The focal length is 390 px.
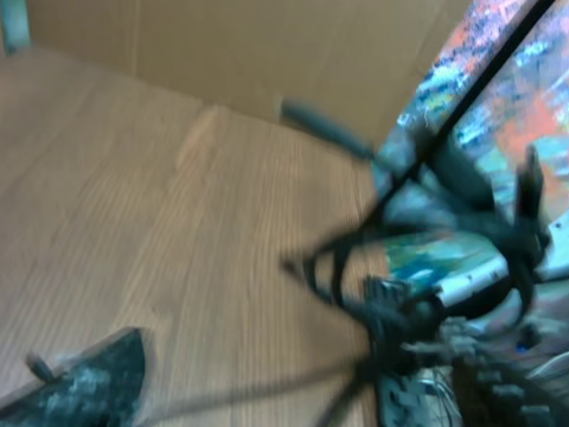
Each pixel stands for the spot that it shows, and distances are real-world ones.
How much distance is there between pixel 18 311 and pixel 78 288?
0.07 m

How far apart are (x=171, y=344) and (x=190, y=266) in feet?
0.41

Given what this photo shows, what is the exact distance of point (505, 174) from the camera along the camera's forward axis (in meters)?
1.03

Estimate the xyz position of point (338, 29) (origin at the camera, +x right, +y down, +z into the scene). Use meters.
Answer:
(0.111, -0.378, 0.783)

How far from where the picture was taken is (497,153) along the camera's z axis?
0.98 metres

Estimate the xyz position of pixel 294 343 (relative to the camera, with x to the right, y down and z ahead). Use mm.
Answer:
(15, 188, 557)

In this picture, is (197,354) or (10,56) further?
(10,56)

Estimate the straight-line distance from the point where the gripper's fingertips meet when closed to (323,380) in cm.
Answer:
48.2

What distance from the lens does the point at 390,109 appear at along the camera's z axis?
2.953 ft

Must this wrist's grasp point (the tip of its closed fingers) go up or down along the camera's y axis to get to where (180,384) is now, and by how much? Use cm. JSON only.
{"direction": "down", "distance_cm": 17.4}

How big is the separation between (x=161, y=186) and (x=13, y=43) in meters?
0.48

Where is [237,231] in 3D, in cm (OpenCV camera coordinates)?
(-7.9, 3.2, 66.8)

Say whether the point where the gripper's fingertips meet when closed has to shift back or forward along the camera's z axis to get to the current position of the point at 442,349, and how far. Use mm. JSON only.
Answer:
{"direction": "forward", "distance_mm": 334}

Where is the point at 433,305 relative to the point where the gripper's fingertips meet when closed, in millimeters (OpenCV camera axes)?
(173, 75, 354)

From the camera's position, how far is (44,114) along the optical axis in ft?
2.34

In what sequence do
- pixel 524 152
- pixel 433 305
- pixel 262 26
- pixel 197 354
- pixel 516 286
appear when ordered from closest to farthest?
pixel 516 286
pixel 433 305
pixel 197 354
pixel 262 26
pixel 524 152

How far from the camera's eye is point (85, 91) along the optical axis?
2.607 ft

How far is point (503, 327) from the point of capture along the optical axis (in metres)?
0.42

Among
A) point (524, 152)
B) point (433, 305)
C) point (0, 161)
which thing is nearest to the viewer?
point (433, 305)

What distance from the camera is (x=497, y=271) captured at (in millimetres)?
413

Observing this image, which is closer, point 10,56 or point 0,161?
point 0,161

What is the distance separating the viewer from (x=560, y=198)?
1073 mm

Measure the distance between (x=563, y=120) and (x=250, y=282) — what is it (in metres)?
0.86

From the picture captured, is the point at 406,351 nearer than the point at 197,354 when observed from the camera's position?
Yes

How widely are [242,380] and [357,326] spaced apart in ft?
0.68

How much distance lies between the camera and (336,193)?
0.83 metres

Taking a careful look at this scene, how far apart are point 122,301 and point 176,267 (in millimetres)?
89
